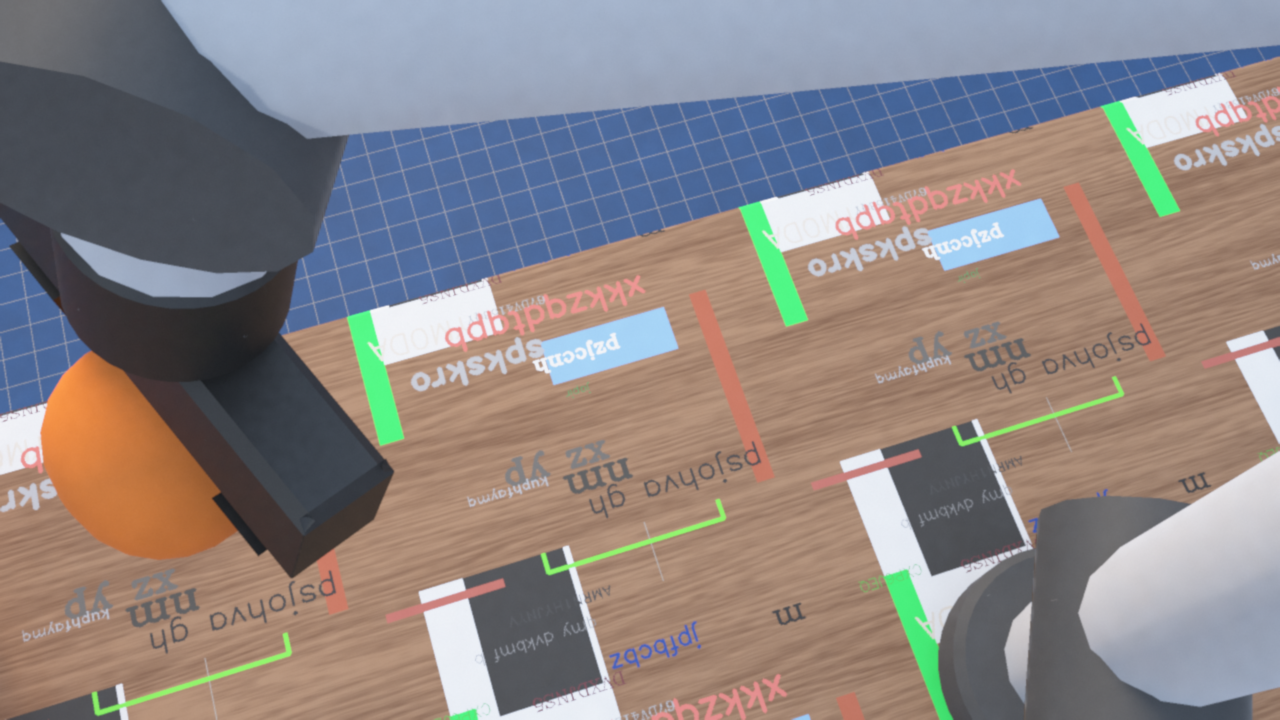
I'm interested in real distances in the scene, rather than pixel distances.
distance from the spot at pixel (1158, 22) to the spot at pixel (1076, 550) is roughly 34.7 cm
Measured from the camera, the spot at pixel (988, 659) is 52.5 cm away.
Measured from the camera, the spot at pixel (997, 631) is 52.9 cm away.
